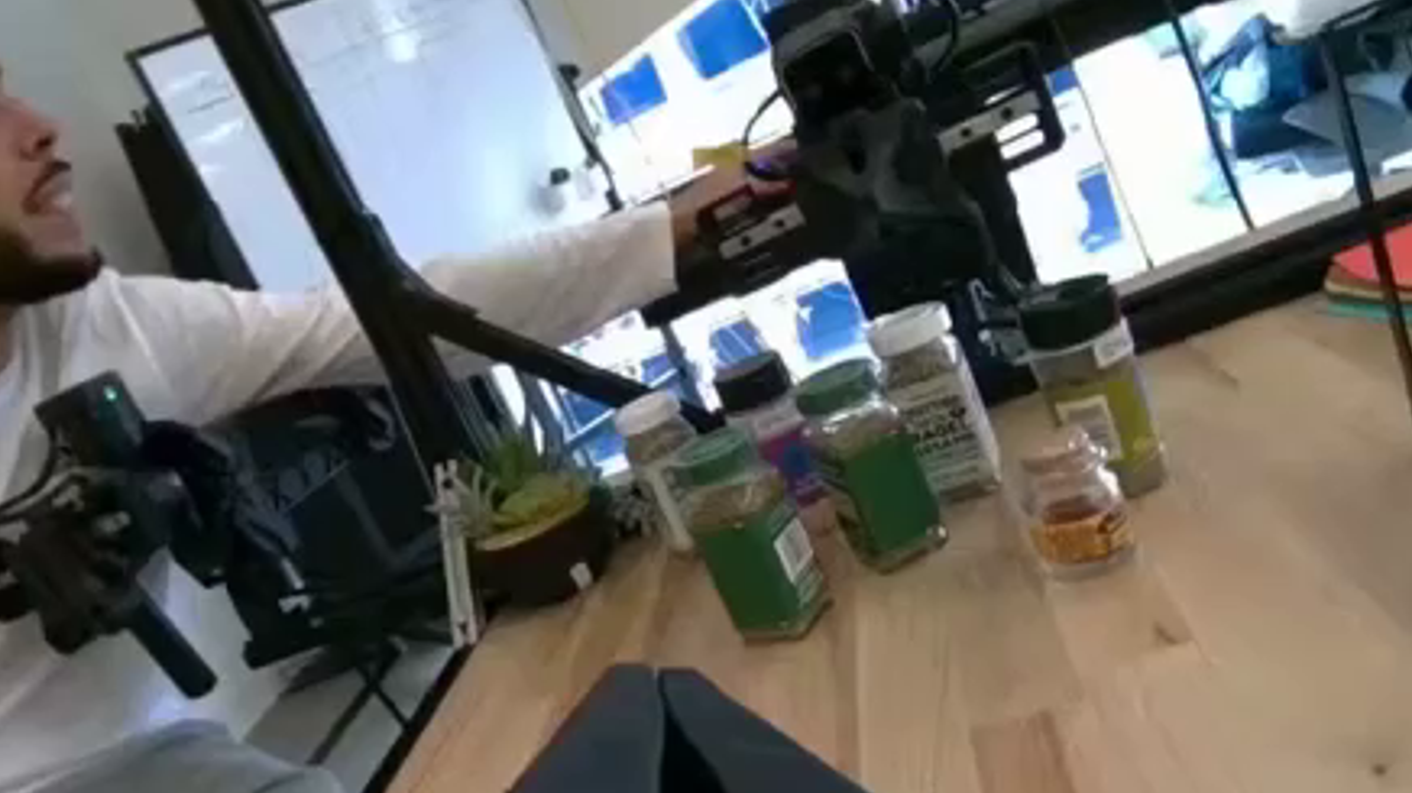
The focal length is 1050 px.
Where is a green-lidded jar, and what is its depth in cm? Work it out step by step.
Location: (749, 535)
Opposite edges: (706, 435), (794, 637)
Apparent span = √((794 - 706)² + (637 - 435)²) = 220 px
Actual span ≈ 11.2 cm
Depth = focal length × actual span / apparent span = 1050 × 11.2 / 220 = 53.5 cm
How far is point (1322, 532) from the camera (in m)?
0.402
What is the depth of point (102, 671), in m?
0.732
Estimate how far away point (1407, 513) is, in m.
0.388
